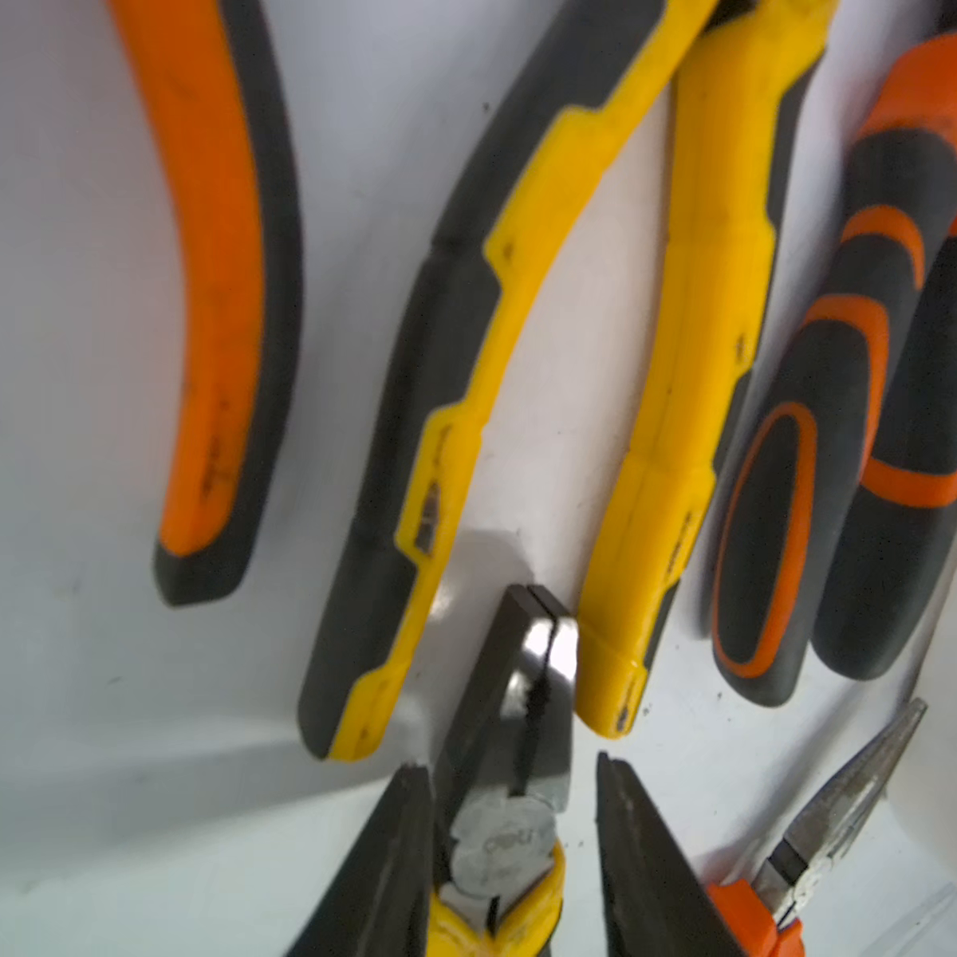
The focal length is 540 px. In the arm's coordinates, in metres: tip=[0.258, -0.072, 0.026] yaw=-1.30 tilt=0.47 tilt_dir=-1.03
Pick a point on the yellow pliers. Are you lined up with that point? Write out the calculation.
Yellow pliers: at (508, 836)
Spot straight below the gripper: (502, 783)
Offset right in the image ~ -0.002 m
Offset up in the image ~ -0.006 m
Image right, in the arm's axes = (cos(yaw), sin(yaw)) = (cos(-1.30), sin(-1.30)) = (0.267, -0.964)
Image up, in the arm's axes = (-sin(yaw), cos(yaw)) = (0.964, 0.267)
Move = offset right * image right + offset up * image up = -0.002 * (0.267, -0.964) + (-0.006) * (0.964, 0.267) = (-0.006, 0.000) m
Goal = tip + move = (0.258, -0.072) + (-0.006, 0.000) = (0.252, -0.072) m
Distance to move = sqrt((-0.006)**2 + 0.000**2) = 0.006 m
Lined up (within 0.02 m)? 0.006 < 0.02, so yes
